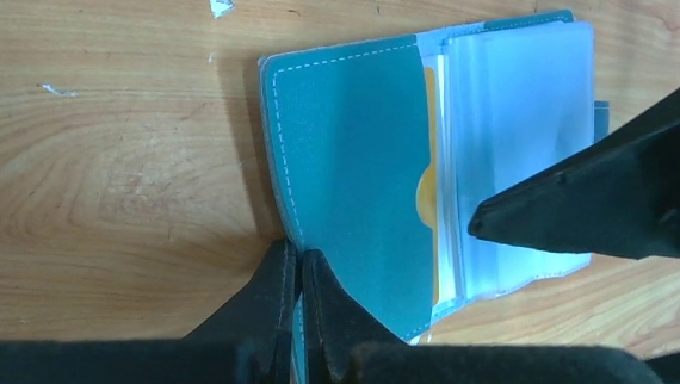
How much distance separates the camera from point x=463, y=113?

18.2 centimeters.

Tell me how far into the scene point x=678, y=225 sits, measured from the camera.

15.9 centimeters.

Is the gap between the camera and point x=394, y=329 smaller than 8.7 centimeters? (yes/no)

No.

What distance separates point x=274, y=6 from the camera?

14.2 centimeters.

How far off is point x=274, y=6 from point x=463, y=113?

7.7 centimeters.

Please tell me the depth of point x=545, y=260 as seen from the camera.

21.2 centimeters.

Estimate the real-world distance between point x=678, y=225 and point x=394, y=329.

9.1 centimeters.

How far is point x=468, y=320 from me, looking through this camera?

21.0 centimeters.

